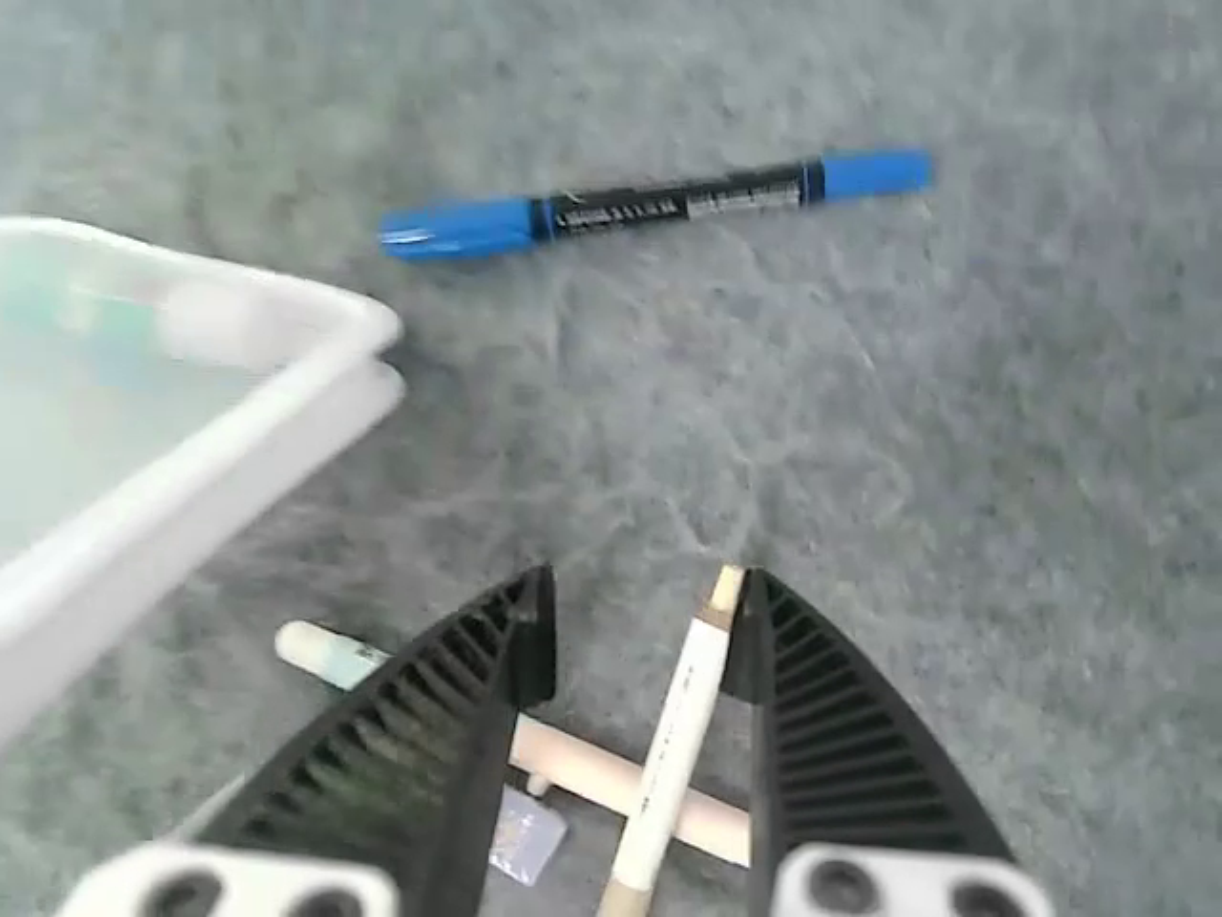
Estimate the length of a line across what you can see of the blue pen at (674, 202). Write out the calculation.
Actual size ≈ 14.9 cm
Edges: (380, 240), (933, 170)
Apparent size = √((933 − 380)² + (240 − 170)²) = 557 px
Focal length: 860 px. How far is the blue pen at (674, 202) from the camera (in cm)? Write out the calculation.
Distance = focal length × actual size / apparent size = 860 × 14.9 / 557 = 23.0 cm
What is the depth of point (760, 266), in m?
0.229
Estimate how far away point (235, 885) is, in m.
0.071
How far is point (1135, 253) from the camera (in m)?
0.218
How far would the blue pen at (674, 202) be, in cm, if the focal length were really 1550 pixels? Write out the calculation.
Distance = focal length × actual size / apparent size = 1550 × 14.9 / 557 = 41.5 cm
